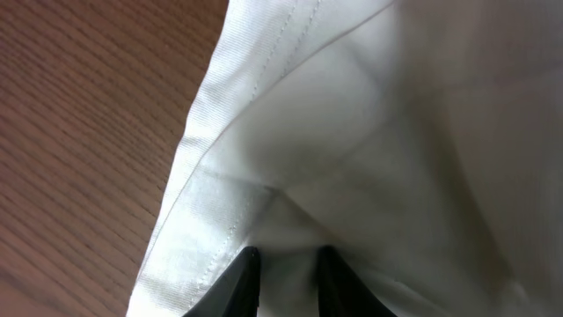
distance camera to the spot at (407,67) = 3.3 inches
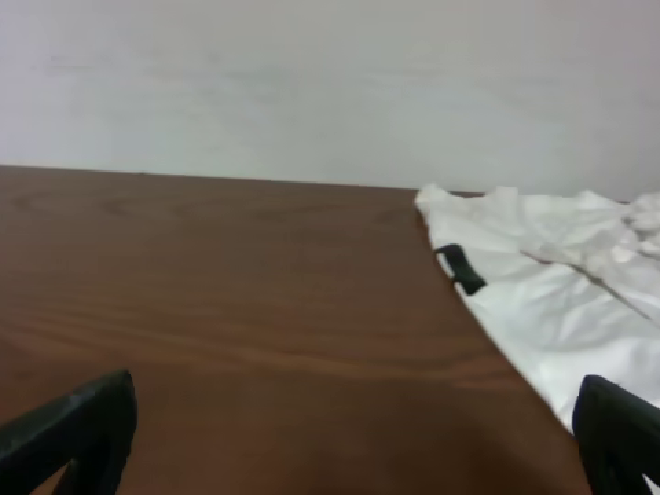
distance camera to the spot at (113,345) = 13.7 inches
